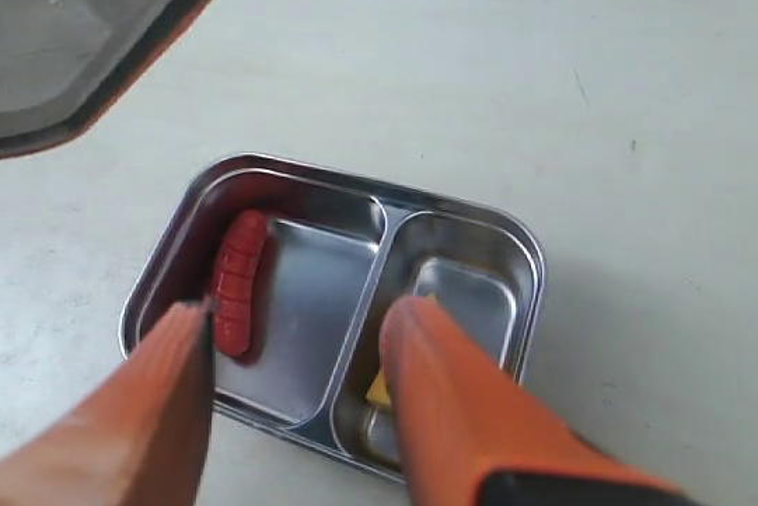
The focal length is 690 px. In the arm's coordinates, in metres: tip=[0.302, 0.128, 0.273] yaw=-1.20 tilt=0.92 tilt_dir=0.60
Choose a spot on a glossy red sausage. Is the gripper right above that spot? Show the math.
Glossy red sausage: at (241, 250)
Where the gripper would land: (453, 501)
Error right in the image: about -0.117 m
Error up in the image: about 0.144 m
Image right, in the arm's axes = (cos(yaw), sin(yaw)) = (cos(-1.20), sin(-1.20)) = (0.362, -0.932)
Image up, in the arm's axes = (-sin(yaw), cos(yaw)) = (0.932, 0.362)
Move = error right * image right + error up * image up = -0.117 * (0.362, -0.932) + 0.144 * (0.932, 0.362) = (0.092, 0.161) m
New position = tip + move = (0.302, 0.128) + (0.092, 0.161) = (0.394, 0.289) m
Length of the move = sqrt(0.092^2 + 0.161^2) = 0.185 m
Lined up (within 0.02 m)? 0.185 >= 0.02, so no
